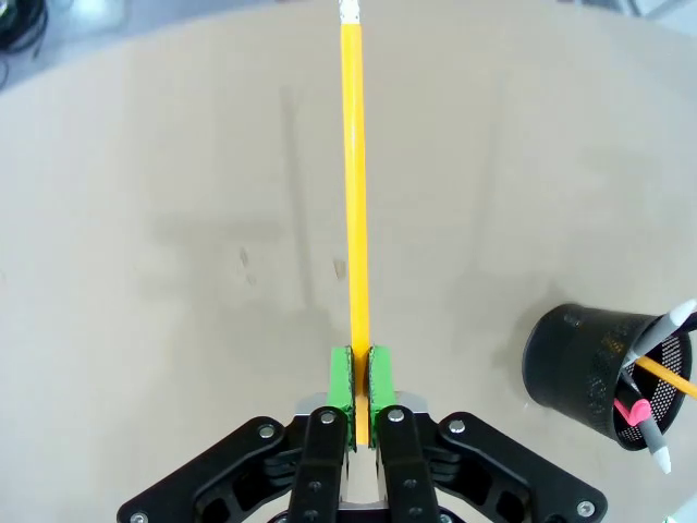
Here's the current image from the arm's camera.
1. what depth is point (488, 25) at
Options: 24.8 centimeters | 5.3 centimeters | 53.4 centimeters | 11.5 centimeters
24.8 centimeters
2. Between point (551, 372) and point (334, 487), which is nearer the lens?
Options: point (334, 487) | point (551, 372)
point (334, 487)
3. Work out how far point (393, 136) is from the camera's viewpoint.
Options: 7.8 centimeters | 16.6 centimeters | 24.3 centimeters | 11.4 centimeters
24.3 centimeters
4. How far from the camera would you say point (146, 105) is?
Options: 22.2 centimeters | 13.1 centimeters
22.2 centimeters
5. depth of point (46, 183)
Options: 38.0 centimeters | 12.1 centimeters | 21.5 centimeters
21.5 centimeters
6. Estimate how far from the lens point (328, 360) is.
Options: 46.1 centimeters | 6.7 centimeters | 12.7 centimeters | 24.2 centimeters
24.2 centimeters
